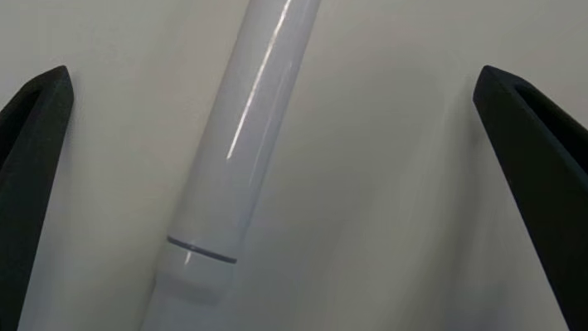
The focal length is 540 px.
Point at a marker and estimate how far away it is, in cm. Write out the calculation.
Location: (211, 220)
Edges: (219, 87), (285, 107)
Size in the image = sqrt((285 - 219)**2 + (107 - 87)**2) = 69 px
True size ~ 1.7 cm
Depth = focal length * true size / size in the image = 540 * 1.7 / 69 = 13.3 cm
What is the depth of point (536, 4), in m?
0.142
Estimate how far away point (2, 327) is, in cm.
8.0
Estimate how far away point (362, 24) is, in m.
0.139
